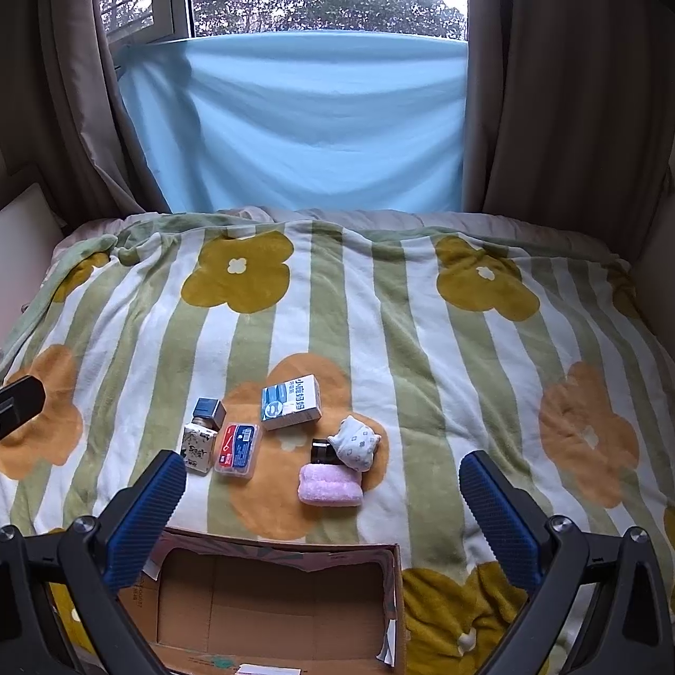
Please work out how wide the white flowered sock @ column 353, row 444 is. A rough figure will do.
55 millimetres
How distant is the white flowered sock @ column 353, row 444 from the blanket @ column 457, row 343? A rough figure will do.
265 millimetres
Teleop here, how wide is the white printed tissue pack @ column 289, row 403 so I can set the jaws? A rough figure will do.
87 millimetres
Figure out the length of the pink towel @ column 324, row 484. A rough figure will do.
75 millimetres
For this image, determine the depth of the pink towel @ column 324, row 484. A rough figure will do.
376 millimetres
